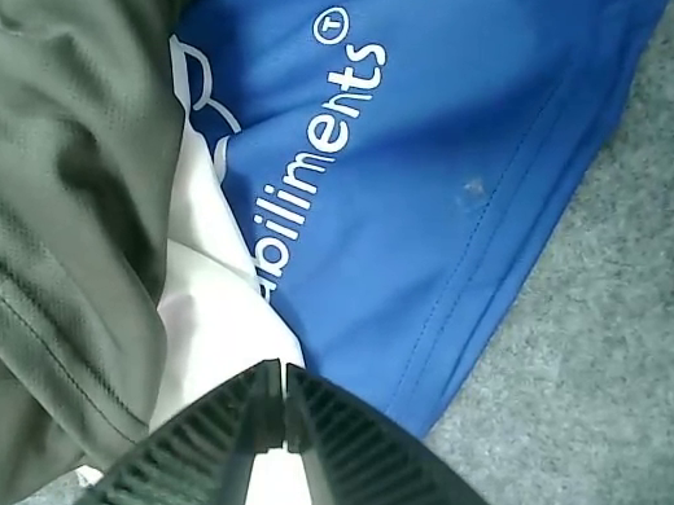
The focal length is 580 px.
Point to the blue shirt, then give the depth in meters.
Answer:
(420,157), 0.201 meters

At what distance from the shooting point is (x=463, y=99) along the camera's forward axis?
19.2 cm

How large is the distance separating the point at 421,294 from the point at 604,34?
0.329ft

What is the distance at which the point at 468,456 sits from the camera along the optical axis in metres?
0.223

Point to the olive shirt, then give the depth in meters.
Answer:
(7,196), 0.164 meters

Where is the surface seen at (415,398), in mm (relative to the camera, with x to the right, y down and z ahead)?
(29, 54, 218)

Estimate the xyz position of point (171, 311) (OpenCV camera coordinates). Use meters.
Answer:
(-0.059, 0.021, 0.205)

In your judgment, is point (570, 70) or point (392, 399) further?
point (392, 399)

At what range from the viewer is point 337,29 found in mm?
195

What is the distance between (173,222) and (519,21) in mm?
127

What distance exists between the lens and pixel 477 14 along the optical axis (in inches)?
7.23

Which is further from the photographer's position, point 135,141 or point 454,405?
point 454,405

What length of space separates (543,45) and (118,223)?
0.140 m

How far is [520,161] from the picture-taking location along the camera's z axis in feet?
0.657

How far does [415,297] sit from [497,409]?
0.053 metres

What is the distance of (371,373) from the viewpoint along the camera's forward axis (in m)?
0.219

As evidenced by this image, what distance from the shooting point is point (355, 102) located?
19.5 centimetres

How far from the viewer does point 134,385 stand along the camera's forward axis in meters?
0.190

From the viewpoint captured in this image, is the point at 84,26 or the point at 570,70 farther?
the point at 570,70

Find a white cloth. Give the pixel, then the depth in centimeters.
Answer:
[206,314], 20.9 centimeters
